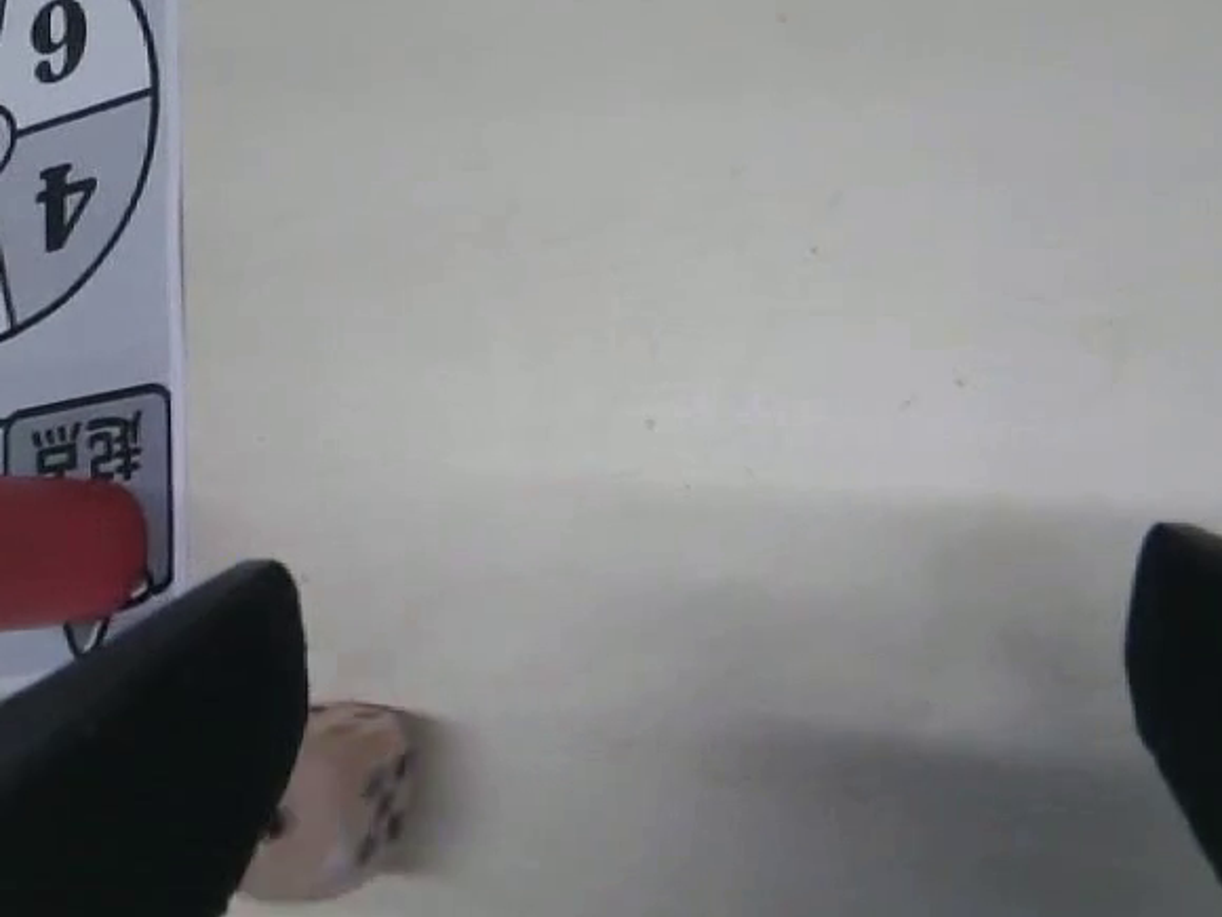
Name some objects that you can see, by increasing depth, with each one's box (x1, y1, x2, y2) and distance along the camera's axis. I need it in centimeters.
1. wooden dice: [240, 702, 415, 900], 20.1 cm
2. red game piece: [0, 476, 147, 630], 22.9 cm

